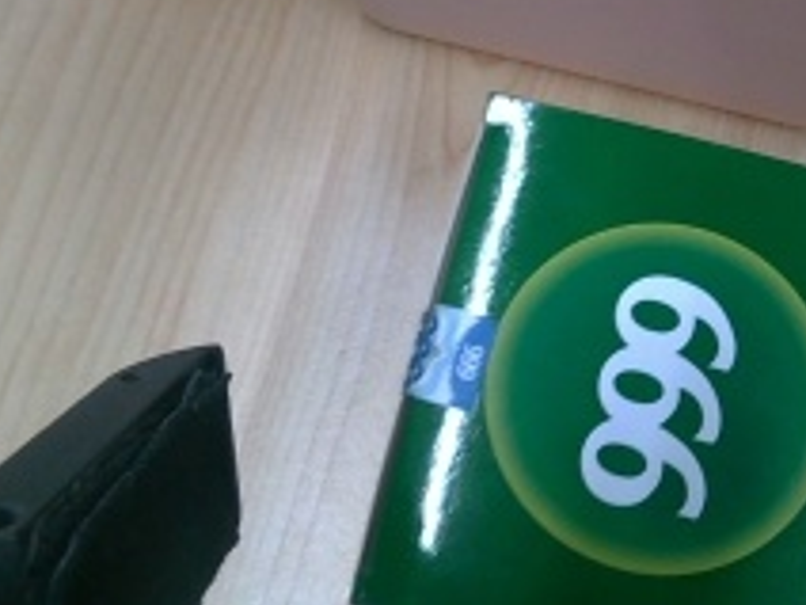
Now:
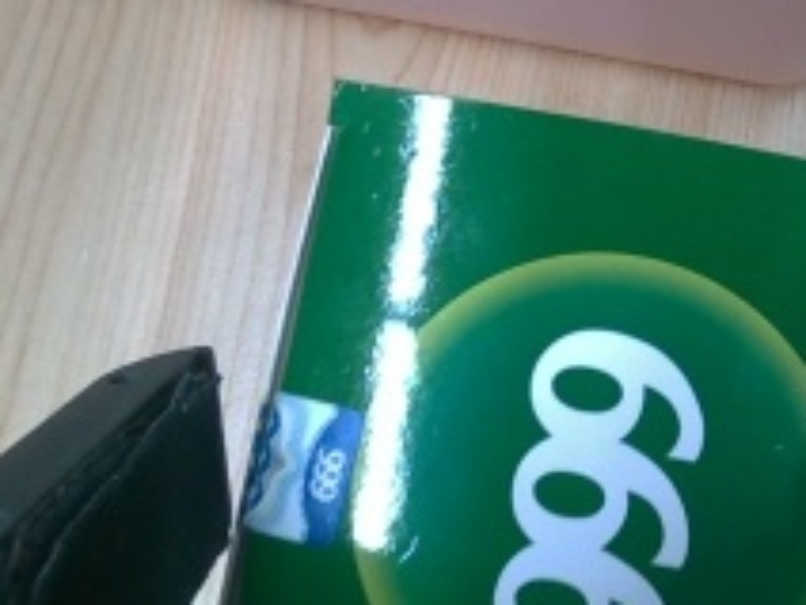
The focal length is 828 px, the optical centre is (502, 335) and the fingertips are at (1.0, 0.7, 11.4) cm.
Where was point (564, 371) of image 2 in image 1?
[639, 302]
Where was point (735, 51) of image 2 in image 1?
[775, 97]
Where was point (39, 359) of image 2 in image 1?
[197, 306]
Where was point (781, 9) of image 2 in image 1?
out of view
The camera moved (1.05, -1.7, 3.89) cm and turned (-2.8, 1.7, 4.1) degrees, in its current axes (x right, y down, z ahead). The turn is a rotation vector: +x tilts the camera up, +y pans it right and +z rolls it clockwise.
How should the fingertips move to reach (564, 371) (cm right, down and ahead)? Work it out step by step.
Match in image 1: (639, 302)
Lens distortion: small
Without the rotation = (639, 302) rotated by (2.8, -1.7, -4.1) degrees = (610, 253)
Disparity in y = 253 - 371 = -118 px
Pixels from centre = 253 - 335 = -82 px
Depth = (focal length * move down - pixels from centre * move ahead) / disparity = (828 * (-1.7) - (-82) * 3.89) / (-118) = (-1407.6 - (-318.98)) / (-118) = -1088.62 / (-118) = 9.2 cm
Right of the camera = (x - centre x) * depth / focal length = (564 - 502) * 9.2 / 828 = 0.7 cm
Down from the camera = (y - centre y) * depth / focal length = (371 - 335) * 9.2 / 828 = 0.4 cm
Offset = (right, down, depth) - fingertips = (0.7, 0.4, 9.2) - (1.0, 0.7, 11.4) = (-0.3, -0.3, -2.2) cm
Between the fingers? yes
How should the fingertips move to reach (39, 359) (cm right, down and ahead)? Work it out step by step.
Match in image 1: (197, 306)
Lens distortion: small
Without the rotation = (197, 306) rotated by (2.8, -1.7, -4.1) degrees = (165, 288)
Disparity in x = 165 - 39 = 126 px
Pixels from centre = 165 - 502 = -337 px
Depth = (focal length * move right - pixels from centre * move ahead) / disparity = (828 * 1.05 - (-337) * 3.89) / 126 = (869.4 - (-1310.93)) / 126 = 2180.33 / 126 = 17.3 cm
Right of the camera = (x - centre x) * depth / focal length = (39 - 502) * 17.3 / 828 = -9.7 cm
Down from the camera = (y - centre y) * depth / focal length = (359 - 335) * 17.3 / 828 = 0.5 cm
Offset = (right, down, depth) - fingertips = (-9.7, 0.5, 17.3) - (1.0, 0.7, 11.4) = (-10.7, -0.2, 5.9) cm
Between the fingers? no
